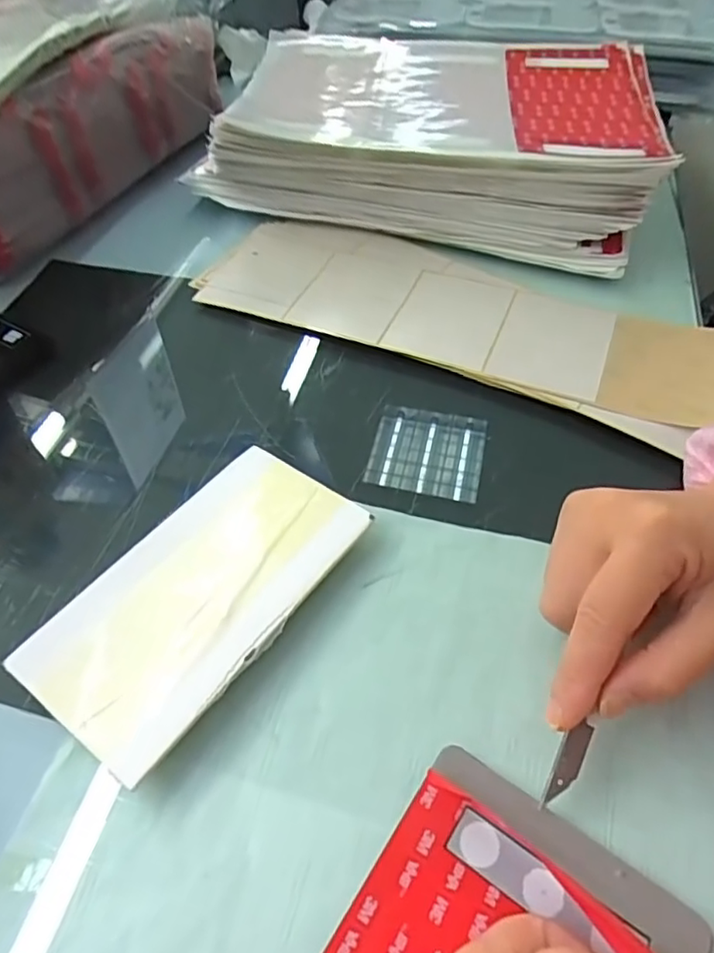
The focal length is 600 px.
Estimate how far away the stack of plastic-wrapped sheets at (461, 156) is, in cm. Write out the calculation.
Edge pixels: (241, 92), (670, 172)
Real size ≈ 35.3 cm
Size in pixels = √((670 − 241)² + (172 − 92)²) = 436 px
Distance from the camera = focal length × real size / size in pixels = 600 × 35.3 / 436 = 48.6 cm
